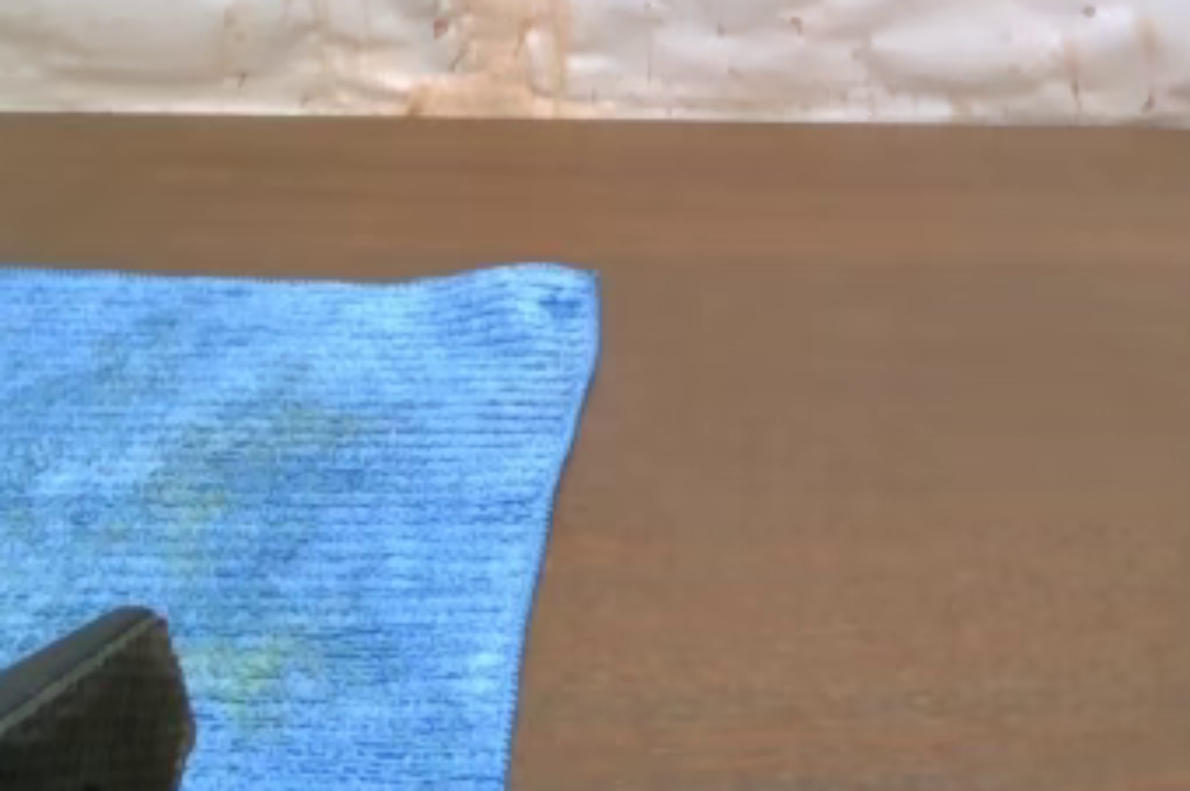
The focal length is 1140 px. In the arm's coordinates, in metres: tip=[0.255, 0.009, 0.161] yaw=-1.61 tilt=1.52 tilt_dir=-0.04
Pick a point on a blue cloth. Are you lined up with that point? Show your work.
Blue cloth: pixel (54, 446)
Going straight down, the gripper lands: below the image
Error right in the image: about -0.232 m
Error up in the image: about 0.219 m
Image right, in the arm's axes = (cos(yaw), sin(yaw)) = (cos(-1.61), sin(-1.61)) = (-0.039, -0.999)
Image up, in the arm's axes = (-sin(yaw), cos(yaw)) = (0.999, -0.039)
Move = error right * image right + error up * image up = -0.232 * (-0.039, -0.999) + 0.219 * (0.999, -0.039) = (0.228, 0.223) m
New position = tip + move = (0.255, 0.009) + (0.228, 0.223) = (0.483, 0.232) m
Distance to move = sqrt(0.228^2 + 0.223^2) = 0.319 m
Lined up (within 0.02 m)? 0.319 >= 0.02, so no
